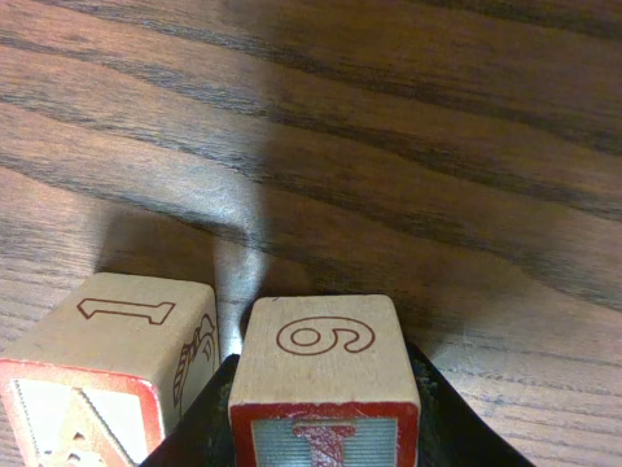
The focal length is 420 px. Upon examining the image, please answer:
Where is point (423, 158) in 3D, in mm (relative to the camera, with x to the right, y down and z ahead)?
(21, -14, 78)

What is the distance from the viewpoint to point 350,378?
7.0 cm

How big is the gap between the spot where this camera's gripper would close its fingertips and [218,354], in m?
0.02

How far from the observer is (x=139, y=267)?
0.310ft

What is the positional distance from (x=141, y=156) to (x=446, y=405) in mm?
72

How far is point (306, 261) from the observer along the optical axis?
89mm

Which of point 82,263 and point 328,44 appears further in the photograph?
point 82,263

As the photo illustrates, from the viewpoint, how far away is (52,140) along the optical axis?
85mm

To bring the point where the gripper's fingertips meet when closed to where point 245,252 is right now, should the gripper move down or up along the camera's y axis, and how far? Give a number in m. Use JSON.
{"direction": "up", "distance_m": 0.030}

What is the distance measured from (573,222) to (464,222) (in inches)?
0.79

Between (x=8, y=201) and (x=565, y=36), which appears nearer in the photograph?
(x=565, y=36)

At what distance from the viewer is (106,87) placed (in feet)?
0.26

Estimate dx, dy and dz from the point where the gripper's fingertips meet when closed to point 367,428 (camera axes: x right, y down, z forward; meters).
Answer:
(0.009, -0.003, -0.028)

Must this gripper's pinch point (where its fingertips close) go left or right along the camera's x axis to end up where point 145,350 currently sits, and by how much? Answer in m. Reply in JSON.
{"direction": "left", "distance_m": 0.028}

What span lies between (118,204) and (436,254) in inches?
2.63

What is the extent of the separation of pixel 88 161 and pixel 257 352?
0.05m

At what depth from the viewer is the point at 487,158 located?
0.08 metres

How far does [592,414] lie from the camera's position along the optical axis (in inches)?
3.80

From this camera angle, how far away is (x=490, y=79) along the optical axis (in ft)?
0.23

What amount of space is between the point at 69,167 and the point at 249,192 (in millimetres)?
38

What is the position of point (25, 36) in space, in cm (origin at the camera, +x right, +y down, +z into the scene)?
(-5.3, -3.6, 7.7)

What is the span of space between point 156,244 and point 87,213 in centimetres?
1.6

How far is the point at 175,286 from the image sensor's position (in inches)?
3.60

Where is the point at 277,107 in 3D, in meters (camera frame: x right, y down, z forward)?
(-0.006, -0.023, 0.077)
